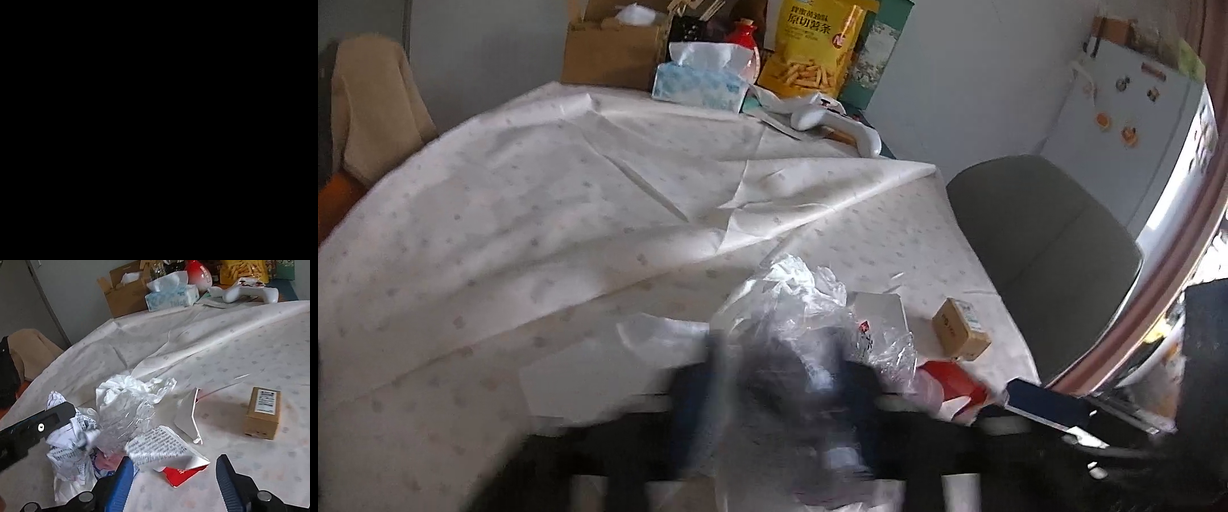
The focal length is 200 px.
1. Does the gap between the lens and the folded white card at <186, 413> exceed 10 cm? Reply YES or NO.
YES
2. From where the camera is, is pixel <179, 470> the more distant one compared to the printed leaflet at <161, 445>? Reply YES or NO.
YES
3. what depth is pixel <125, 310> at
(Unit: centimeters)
64.4 cm
